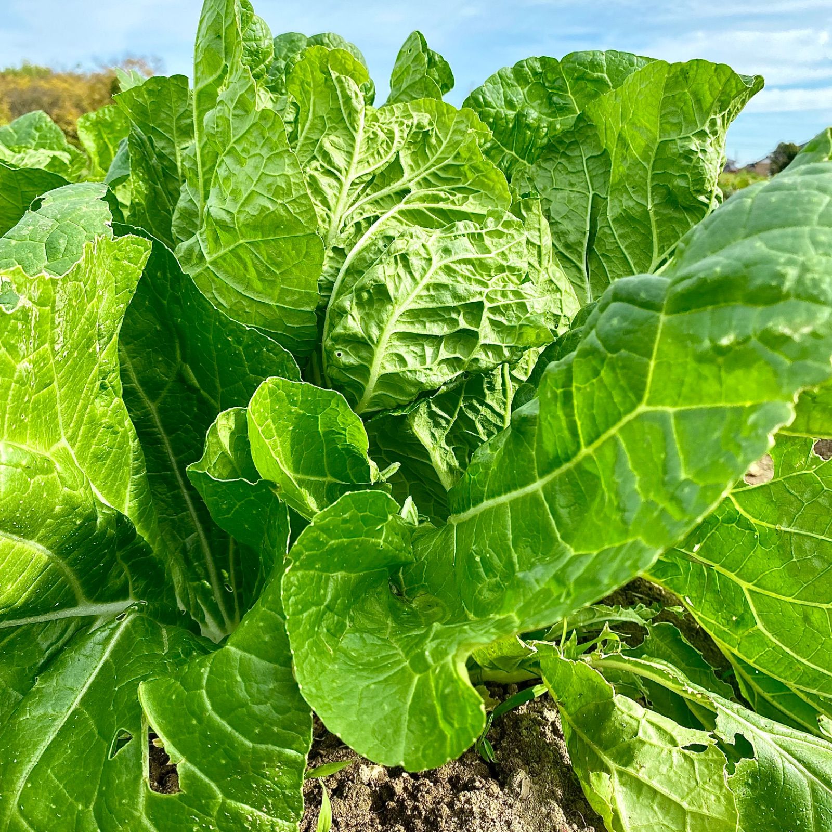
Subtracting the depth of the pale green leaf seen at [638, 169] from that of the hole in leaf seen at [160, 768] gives -0.131 m.
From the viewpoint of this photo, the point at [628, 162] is 0.731 m away.
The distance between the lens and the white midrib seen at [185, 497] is 0.650 m.
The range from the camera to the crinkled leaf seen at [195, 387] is 0.637 m.
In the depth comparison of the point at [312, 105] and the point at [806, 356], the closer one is the point at [806, 356].
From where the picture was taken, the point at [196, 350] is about 0.623 m away.
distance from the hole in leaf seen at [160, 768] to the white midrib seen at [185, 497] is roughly 0.149 m
